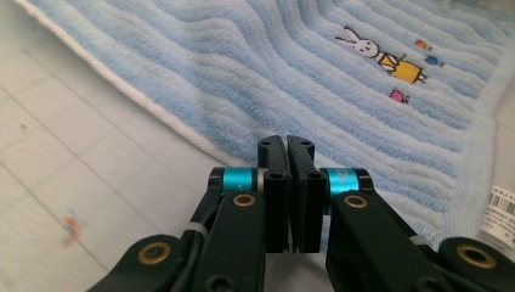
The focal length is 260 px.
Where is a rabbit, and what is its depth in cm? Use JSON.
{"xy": [400, 68], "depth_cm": 16.4}
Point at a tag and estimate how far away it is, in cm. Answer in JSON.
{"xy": [498, 226], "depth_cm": 11.7}
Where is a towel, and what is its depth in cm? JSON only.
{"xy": [375, 77], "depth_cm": 15.7}
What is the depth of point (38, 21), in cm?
14.7
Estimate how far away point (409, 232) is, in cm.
6.4
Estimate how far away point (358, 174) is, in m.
0.083
